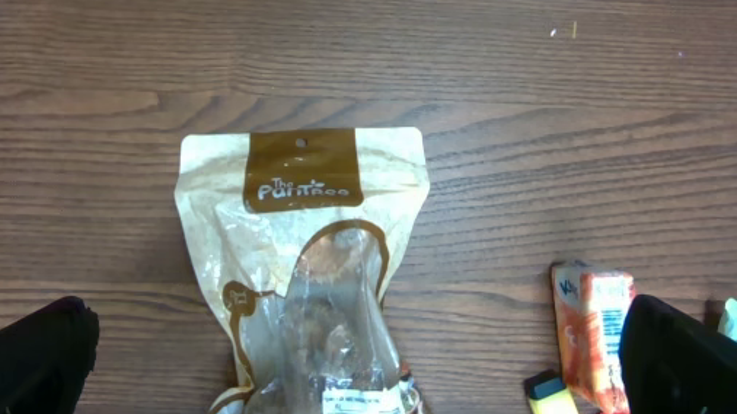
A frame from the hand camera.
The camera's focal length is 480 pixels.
In camera coordinates, the brown snack pouch seen at 300,200 has a depth of 0.28 meters.
